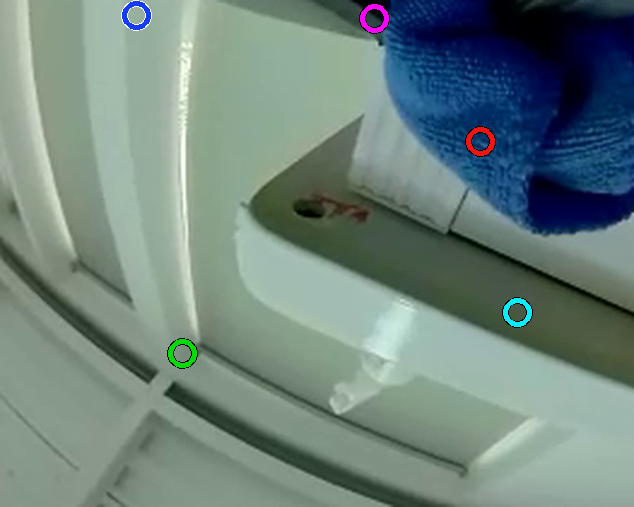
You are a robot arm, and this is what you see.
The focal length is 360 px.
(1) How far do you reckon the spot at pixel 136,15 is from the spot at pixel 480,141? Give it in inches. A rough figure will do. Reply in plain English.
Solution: Roughly 47in in a straight line.
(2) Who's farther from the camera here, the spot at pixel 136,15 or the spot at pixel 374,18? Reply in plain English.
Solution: The spot at pixel 136,15 is farther.
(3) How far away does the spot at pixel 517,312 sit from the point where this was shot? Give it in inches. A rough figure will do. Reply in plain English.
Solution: 5in from the camera.
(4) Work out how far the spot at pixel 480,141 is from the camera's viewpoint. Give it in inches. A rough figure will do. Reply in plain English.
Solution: Somewhere near 3in.
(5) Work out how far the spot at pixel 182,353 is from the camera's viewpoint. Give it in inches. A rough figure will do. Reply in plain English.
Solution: Roughly 84in from the viewpoint.
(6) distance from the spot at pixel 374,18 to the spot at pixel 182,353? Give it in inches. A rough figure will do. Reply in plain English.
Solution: Around 90in, point to point.
